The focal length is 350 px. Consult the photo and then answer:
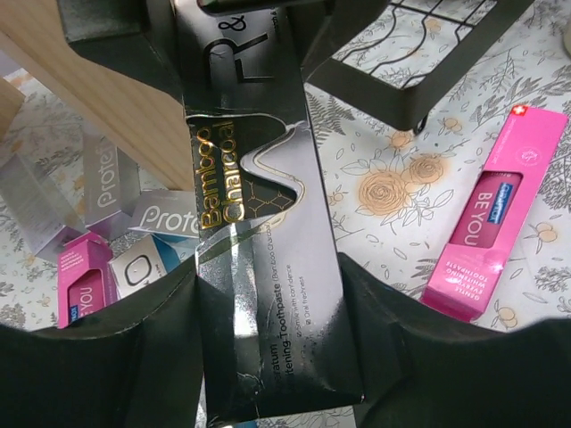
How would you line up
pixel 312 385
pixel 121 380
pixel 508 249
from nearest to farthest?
1. pixel 121 380
2. pixel 312 385
3. pixel 508 249

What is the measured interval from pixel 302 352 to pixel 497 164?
220mm

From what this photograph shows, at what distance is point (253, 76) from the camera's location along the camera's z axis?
0.127 metres

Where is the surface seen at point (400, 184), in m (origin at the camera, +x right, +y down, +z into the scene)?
(0.104, -0.028, 0.298)

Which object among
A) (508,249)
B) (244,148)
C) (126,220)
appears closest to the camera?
(244,148)

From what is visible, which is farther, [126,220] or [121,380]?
[126,220]

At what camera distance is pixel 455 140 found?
299mm

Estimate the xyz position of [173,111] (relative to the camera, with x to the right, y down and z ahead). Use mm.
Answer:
(-94, -95, 314)

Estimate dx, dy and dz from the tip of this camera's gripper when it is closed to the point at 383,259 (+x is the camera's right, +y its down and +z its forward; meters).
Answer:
(0.084, 0.016, 0.127)

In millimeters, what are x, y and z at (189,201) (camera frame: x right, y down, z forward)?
(-80, -15, 313)

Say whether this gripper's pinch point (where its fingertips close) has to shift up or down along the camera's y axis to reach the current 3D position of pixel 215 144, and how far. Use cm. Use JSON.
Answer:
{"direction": "up", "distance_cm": 4.4}

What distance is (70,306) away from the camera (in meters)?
0.316

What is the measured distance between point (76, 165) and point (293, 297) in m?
0.440

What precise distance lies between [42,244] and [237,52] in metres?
0.326

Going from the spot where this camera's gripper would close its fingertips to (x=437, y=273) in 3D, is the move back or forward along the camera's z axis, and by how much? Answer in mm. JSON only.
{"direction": "forward", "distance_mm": 79}

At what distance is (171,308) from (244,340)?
27 mm

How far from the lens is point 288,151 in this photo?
0.396 ft

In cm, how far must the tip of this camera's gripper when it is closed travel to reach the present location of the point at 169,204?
19.8

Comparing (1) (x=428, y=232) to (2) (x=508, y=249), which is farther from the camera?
(1) (x=428, y=232)

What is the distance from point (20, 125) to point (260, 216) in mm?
589

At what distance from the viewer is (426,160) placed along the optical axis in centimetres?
30.0

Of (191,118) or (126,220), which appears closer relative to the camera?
(191,118)

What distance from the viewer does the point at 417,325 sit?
7.4cm

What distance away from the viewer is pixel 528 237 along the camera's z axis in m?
0.250

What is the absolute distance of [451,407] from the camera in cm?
3.5

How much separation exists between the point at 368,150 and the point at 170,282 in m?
0.258

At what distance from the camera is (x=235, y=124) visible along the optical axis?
123mm
